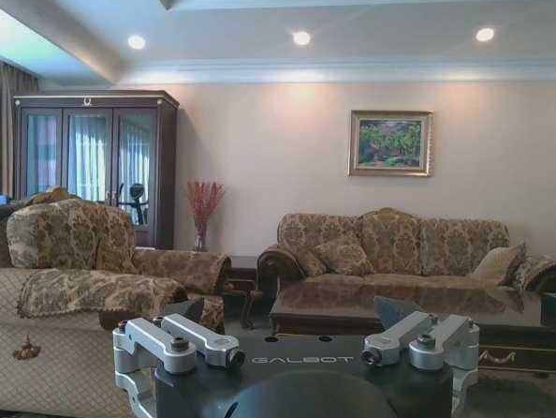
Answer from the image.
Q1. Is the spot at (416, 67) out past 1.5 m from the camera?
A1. Yes

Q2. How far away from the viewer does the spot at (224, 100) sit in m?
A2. 3.67

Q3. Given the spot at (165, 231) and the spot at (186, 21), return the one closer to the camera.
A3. spot at (186, 21)

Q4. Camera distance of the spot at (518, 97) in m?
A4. 3.43

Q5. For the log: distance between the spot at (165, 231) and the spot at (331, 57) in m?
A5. 2.28

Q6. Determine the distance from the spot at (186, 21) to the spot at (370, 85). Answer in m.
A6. 1.75

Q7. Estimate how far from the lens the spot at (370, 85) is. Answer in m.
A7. 3.56

